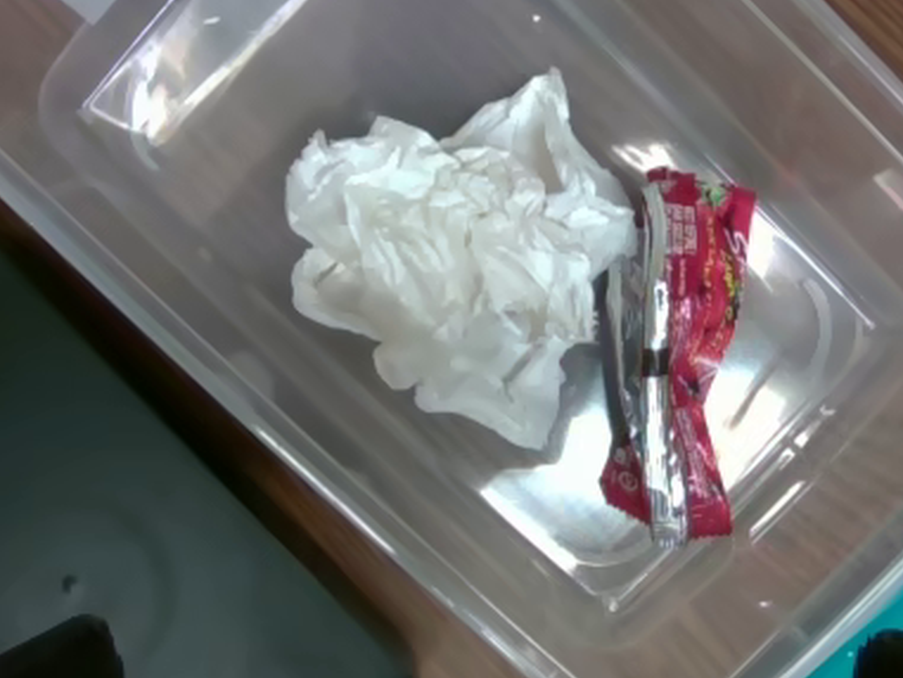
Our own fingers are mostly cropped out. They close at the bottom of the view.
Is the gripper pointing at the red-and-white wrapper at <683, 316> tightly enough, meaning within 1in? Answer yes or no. No
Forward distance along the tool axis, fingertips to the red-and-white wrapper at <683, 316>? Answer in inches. 7.5
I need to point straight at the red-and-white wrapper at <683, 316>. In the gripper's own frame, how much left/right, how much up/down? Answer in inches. 2.7 right, 1.1 down
